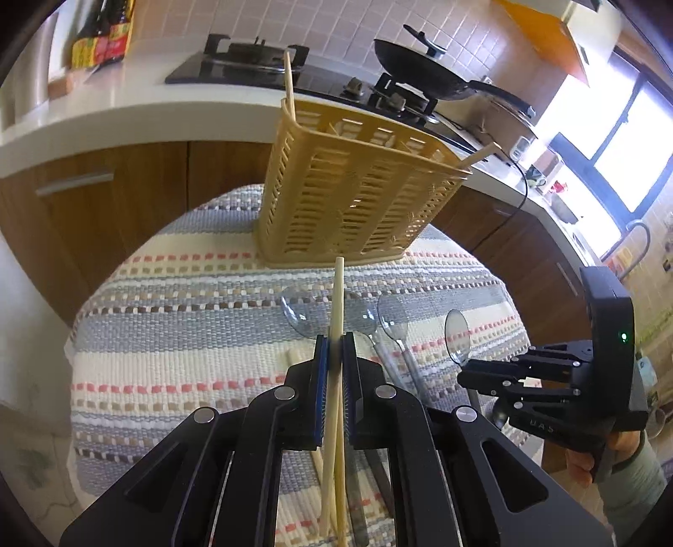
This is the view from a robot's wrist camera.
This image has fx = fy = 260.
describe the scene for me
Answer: A gripper is holding a light wooden chopstick over a surface covered with a striped woven cloth, where several spoons lie near a tan plastic basket. Another hand-held gripper device comes in from the right. Behind it is a kitchen counter with wood-fronted cabinets, a gas stove and a bright window.
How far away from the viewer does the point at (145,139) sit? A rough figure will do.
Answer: 0.20 meters
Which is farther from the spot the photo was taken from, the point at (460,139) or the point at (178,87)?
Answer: the point at (460,139)
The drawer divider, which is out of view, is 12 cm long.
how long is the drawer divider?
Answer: 12 cm
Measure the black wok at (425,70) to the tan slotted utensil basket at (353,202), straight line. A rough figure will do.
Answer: 0.52 meters
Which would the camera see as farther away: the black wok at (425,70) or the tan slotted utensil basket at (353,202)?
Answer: the black wok
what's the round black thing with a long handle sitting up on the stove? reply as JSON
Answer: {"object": "lidded frying pan"}
